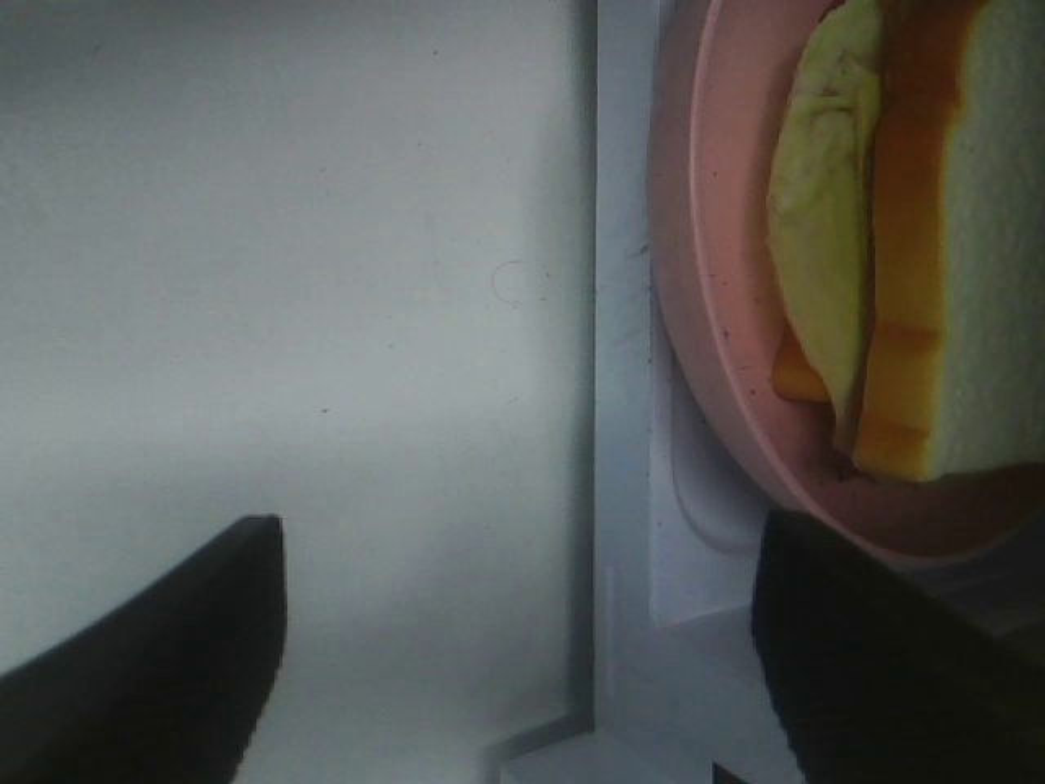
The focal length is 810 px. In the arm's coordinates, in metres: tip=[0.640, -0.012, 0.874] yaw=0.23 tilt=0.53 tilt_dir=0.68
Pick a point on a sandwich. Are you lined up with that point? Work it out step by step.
Sandwich: at (939, 245)
Where the gripper would land: (297, 411)
Offset right in the picture ≈ 0.146 m
Offset up in the picture ≈ 0.048 m
Picture right, in the arm's axes = (cos(yaw), sin(yaw)) = (cos(0.23), sin(0.23)) = (0.974, 0.228)
Picture up, in the arm's axes = (-sin(yaw), cos(yaw)) = (-0.228, 0.974)
Move = offset right · picture right + offset up · picture up = 0.146 · (0.974, 0.228) + 0.048 · (-0.228, 0.974) = (0.131, 0.080) m
New position = tip + move = (0.640, -0.012) + (0.131, 0.080) = (0.771, 0.068) m
Length of the move = √(0.131² + 0.080²) = 0.153 m
Lined up (within 0.02 m)? 0.153 ≥ 0.02, so no
